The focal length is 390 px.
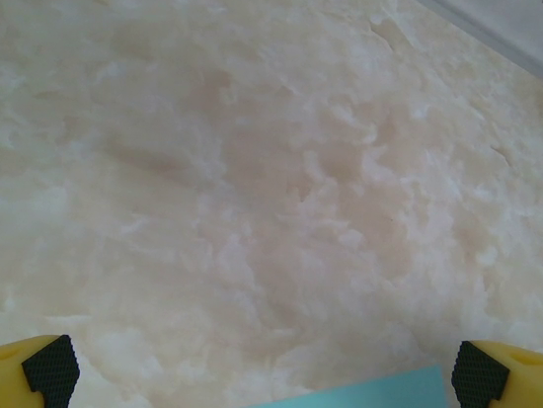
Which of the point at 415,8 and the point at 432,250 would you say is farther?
the point at 415,8

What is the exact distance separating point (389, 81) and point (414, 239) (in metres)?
0.140

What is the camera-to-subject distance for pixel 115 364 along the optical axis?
0.214 m

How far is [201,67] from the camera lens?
0.929 feet

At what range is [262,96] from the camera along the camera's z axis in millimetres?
295

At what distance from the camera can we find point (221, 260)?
25.2cm

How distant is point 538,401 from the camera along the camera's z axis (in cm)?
6.8

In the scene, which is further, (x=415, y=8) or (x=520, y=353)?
(x=415, y=8)

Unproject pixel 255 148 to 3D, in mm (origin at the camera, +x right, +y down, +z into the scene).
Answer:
(-12, -40, 281)

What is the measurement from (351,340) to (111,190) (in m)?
0.190

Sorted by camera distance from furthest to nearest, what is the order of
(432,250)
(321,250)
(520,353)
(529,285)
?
(529,285) → (432,250) → (321,250) → (520,353)

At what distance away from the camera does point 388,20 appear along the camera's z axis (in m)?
0.364

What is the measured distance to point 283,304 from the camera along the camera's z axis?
10.18 inches

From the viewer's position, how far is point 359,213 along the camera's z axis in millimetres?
298

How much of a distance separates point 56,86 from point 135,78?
0.049 m

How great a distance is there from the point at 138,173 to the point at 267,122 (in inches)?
3.98

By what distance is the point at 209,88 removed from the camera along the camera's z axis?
281mm

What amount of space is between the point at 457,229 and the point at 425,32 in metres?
0.192

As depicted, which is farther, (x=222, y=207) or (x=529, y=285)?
(x=529, y=285)

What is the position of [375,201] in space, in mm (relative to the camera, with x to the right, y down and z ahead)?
(81, -2, 306)

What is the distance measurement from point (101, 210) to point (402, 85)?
271 millimetres

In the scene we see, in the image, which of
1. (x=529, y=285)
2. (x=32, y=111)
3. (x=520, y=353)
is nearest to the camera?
(x=520, y=353)

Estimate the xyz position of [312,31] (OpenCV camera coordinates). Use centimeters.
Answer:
(3.4, -14.4, 32.8)
